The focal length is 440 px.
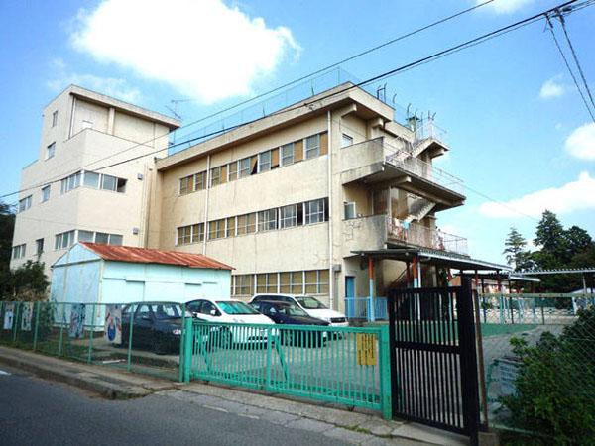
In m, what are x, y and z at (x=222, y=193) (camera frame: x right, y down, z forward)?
(-4.93, -1.93, 29.05)

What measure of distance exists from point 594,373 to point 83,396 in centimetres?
815

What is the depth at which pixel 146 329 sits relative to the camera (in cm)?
1037

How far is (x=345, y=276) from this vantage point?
21594mm

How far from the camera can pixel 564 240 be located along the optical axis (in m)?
67.9

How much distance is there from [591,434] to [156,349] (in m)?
8.36

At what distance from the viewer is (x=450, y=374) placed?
549 cm

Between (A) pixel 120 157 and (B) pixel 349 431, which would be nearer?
(B) pixel 349 431

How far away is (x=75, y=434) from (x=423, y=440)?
4.39m

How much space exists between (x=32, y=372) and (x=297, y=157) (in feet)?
55.4

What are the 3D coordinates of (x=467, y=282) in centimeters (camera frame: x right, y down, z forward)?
(213, 75, 553)

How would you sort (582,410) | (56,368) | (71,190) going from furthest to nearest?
(71,190), (56,368), (582,410)

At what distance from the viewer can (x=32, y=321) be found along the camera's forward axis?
14.7m

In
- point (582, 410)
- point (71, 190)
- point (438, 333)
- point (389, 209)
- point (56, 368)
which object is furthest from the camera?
point (71, 190)

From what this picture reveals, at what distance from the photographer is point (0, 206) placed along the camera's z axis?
45.9 m

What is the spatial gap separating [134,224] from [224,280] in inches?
469

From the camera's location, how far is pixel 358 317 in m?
20.6

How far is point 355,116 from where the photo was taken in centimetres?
2377

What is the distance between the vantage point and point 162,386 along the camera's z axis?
8.73 m

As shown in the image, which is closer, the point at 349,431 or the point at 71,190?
the point at 349,431

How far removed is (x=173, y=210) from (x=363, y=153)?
17.2 metres

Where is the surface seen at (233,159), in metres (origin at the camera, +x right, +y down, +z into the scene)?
(-4.16, -4.16, 28.67)

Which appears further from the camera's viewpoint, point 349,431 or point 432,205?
point 432,205
